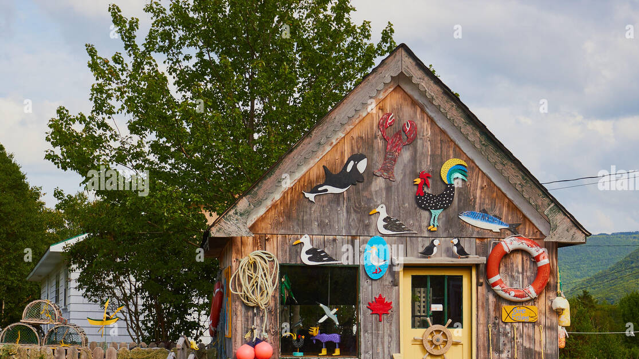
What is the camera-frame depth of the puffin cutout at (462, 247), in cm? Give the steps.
Edge pixels: (450, 241), (474, 241)
Real span across the view ≈ 33.9 cm
Apparent span = 474 − 450 = 24 px
Focal length ≈ 690 px
Distance = focal length × real span ÷ apparent span = 690 × 33.9 ÷ 24 = 974.6 cm
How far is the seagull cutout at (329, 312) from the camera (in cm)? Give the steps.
Edge pixels: (321, 303), (321, 323)
Real span across the view ≈ 27.9 cm
Apparent span = 323 − 303 = 20 px
Distance = focal length × real span ÷ apparent span = 690 × 27.9 ÷ 20 = 962.5 cm
